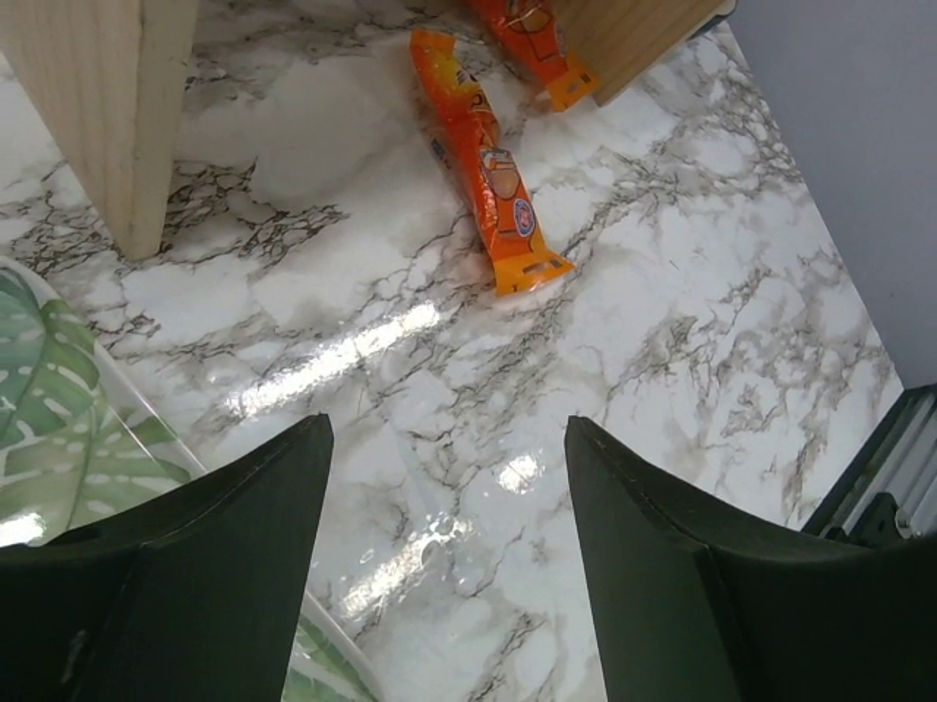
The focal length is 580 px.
<question>The leaf-print tray located at (90,452), left or right of the fingertips, and how much (inches)? Tell me briefly.</question>
<answer>Something like 6.2 in to the left.</answer>
<question>In the direction the gripper is pointing, how far off is the leaf-print tray located at (90,452) (inches)? Tell me briefly.</question>
<answer>Roughly 1.7 in ahead of the tips.</answer>
